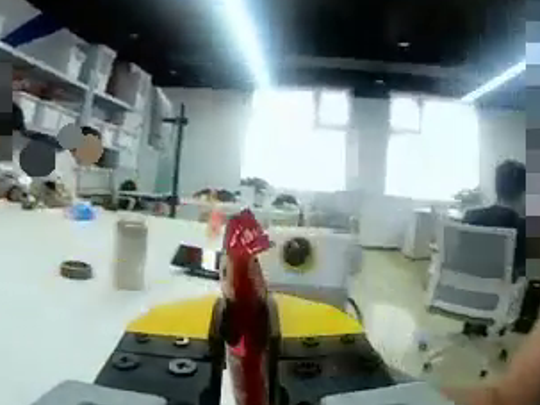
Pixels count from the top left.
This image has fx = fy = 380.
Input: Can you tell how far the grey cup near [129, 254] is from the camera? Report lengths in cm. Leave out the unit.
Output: 76.8
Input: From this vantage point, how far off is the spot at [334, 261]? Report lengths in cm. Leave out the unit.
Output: 26.6
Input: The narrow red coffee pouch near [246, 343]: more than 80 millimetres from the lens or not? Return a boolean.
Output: true
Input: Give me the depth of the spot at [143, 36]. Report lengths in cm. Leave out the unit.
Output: 401.4
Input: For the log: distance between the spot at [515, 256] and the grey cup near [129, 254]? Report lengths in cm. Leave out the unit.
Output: 192.3
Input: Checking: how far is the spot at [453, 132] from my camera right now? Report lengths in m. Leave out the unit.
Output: 5.072
